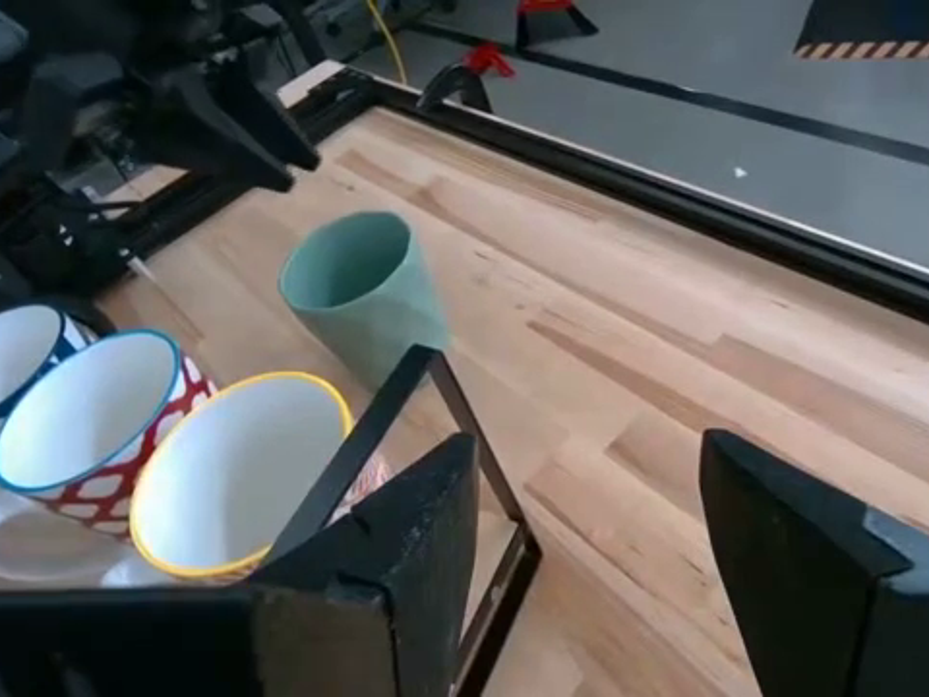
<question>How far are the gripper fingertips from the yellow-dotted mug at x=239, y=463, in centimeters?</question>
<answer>That's about 17.8 cm.</answer>
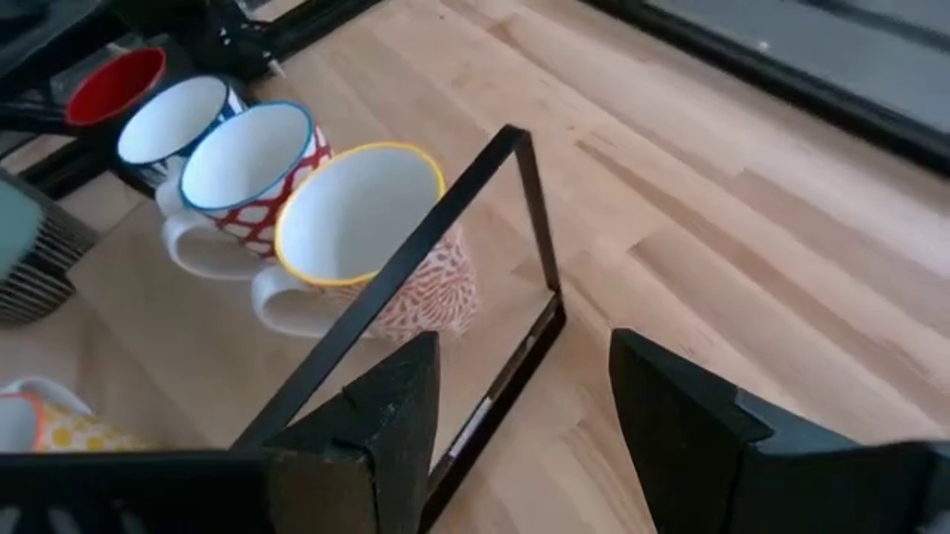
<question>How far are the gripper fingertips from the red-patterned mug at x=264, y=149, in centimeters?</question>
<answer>That's about 24.1 cm.</answer>
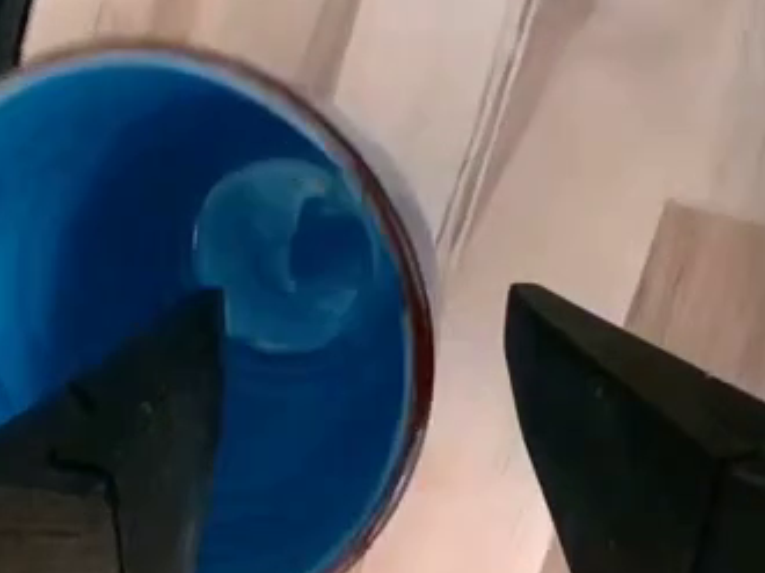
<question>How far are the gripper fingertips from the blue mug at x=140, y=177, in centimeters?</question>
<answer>That's about 7.2 cm.</answer>
